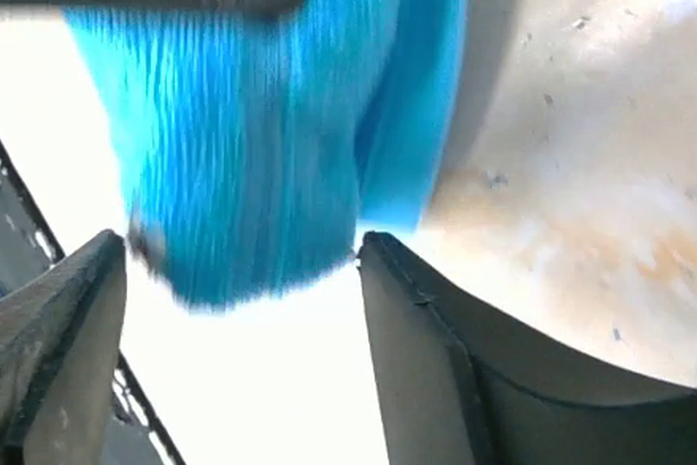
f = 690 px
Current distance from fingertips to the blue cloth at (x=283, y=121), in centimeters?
About 3.6 centimeters straight-line.
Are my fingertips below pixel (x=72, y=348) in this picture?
No.
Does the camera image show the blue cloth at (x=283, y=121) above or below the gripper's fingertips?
In the camera image, the blue cloth at (x=283, y=121) is above the gripper's fingertips.
